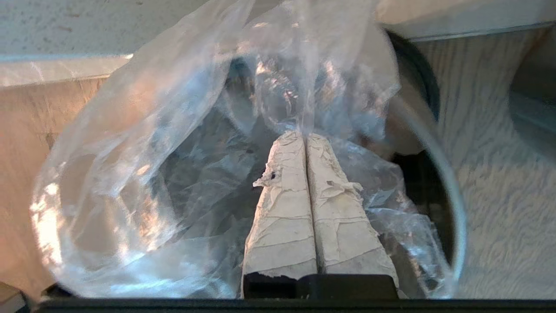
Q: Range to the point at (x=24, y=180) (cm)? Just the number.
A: 89.9
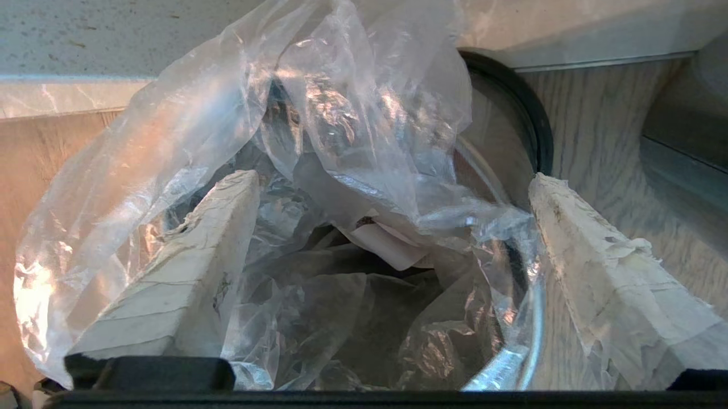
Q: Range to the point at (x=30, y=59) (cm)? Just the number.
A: 25.0
